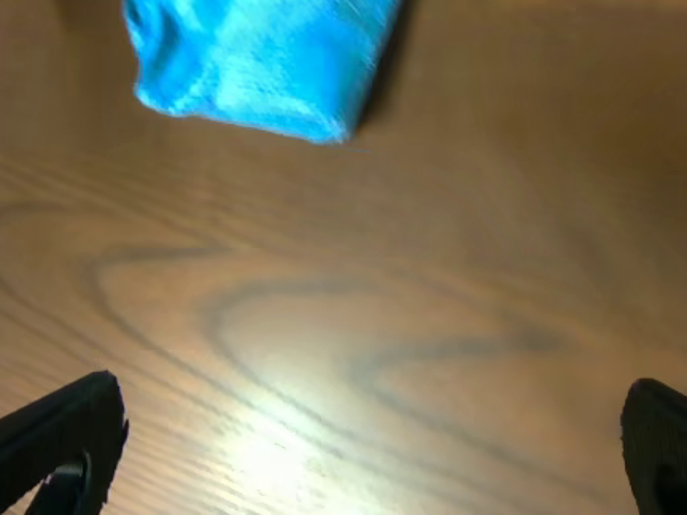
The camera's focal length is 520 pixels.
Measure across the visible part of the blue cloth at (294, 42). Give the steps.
Actual size ~ 15.3 cm
Edges: (132, 42), (384, 42)
Size in the image = 384 - 132 = 252 px
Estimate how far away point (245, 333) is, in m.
0.301
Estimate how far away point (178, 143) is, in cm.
33.5
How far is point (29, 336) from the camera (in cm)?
34.0
